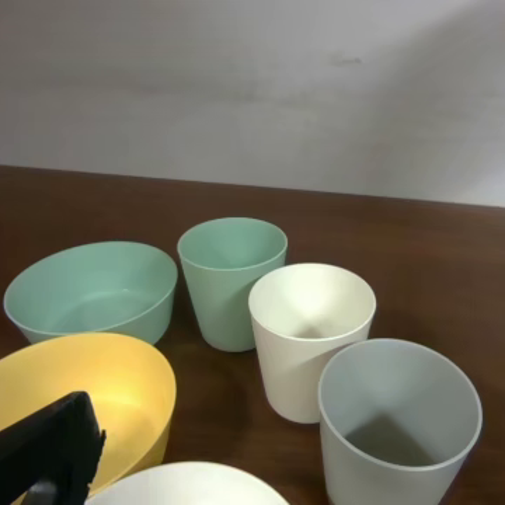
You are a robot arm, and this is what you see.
Operator: Operator question: is the green cup seen at x=230, y=250 on the right of the gripper?
A. Yes B. No
Robot: B. No
Operator: how much further forward from the jaw tips to the green cup seen at x=230, y=250
A. 82 cm B. 145 cm C. 47 cm D. 26 cm
Robot: D. 26 cm
